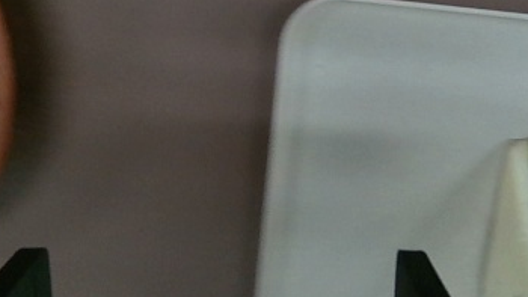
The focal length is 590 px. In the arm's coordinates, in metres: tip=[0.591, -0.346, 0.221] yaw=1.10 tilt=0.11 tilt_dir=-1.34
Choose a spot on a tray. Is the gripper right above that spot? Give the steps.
Tray: pixel (403, 98)
Spot straight below the gripper: (277, 74)
Offset right in the image ≈ 0.079 m
Offset up in the image ≈ -0.017 m
Image right, in the arm's axes = (cos(yaw), sin(yaw)) = (cos(1.10), sin(1.10)) = (0.454, 0.891)
Image up, in the arm's axes = (-sin(yaw), cos(yaw)) = (-0.891, 0.454)
Move = offset right * image right + offset up * image up = 0.079 * (0.454, 0.891) + (-0.017) * (-0.891, 0.454) = (0.051, 0.063) m
Goal = tip + move = (0.591, -0.346) + (0.051, 0.063) = (0.642, -0.283) m
Distance to move = sqrt(0.051^2 + 0.063^2) = 0.081 m
Lined up (within 0.02 m)? 0.081 >= 0.02, so no
